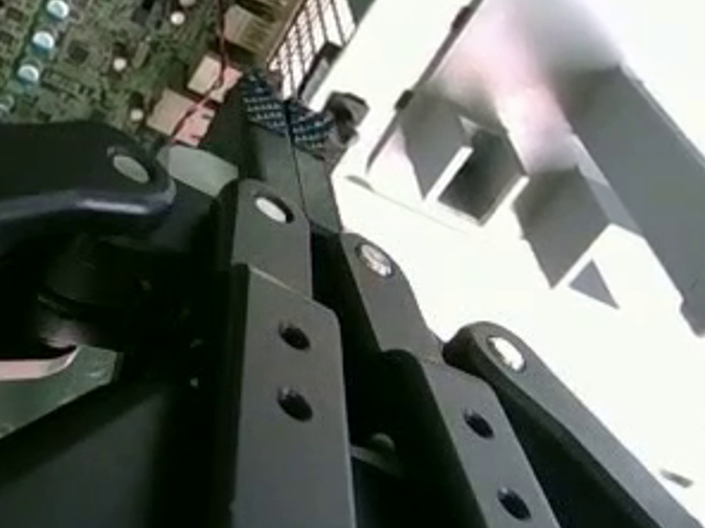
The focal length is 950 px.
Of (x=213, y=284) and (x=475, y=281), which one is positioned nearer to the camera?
(x=213, y=284)

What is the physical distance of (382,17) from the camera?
194 millimetres

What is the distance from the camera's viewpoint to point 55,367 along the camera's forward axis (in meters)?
0.107

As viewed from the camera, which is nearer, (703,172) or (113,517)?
(113,517)

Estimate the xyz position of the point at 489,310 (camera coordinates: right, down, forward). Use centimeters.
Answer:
(6.2, 2.1, 46.2)

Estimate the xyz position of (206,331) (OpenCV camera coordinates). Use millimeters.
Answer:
(-15, 7, 96)

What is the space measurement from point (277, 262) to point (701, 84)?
332 millimetres

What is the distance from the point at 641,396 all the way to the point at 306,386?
44.3 centimetres

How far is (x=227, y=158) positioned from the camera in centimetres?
14.7

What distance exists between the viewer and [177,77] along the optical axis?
0.350 metres

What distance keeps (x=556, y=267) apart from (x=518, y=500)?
0.322 meters

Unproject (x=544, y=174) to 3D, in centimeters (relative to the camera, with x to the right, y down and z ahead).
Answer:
(7.9, -3.8, 41.7)

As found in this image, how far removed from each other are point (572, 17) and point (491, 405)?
0.302m

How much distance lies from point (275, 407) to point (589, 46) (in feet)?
1.088

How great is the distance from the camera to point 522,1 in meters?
0.370

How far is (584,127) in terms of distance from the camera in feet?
1.300

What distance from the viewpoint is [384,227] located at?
1.408 ft

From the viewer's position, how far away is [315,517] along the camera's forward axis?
0.240ft

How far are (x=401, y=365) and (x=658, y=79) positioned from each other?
0.325 metres

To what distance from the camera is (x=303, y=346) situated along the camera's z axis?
0.313 feet

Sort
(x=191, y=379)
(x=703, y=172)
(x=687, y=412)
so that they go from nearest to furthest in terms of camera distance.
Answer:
(x=191, y=379)
(x=703, y=172)
(x=687, y=412)

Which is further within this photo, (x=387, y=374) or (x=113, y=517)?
(x=387, y=374)

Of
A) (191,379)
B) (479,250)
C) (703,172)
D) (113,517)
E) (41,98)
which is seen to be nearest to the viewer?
(113,517)
